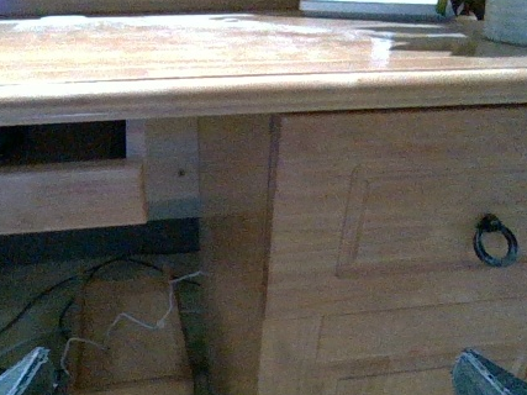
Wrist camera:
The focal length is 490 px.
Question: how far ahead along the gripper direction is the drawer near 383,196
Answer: 29.6 centimetres

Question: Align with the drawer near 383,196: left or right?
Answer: right

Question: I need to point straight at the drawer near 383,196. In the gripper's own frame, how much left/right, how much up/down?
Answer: right 13.3 centimetres, then down 8.8 centimetres

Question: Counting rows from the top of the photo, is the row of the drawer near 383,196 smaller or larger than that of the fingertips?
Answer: smaller

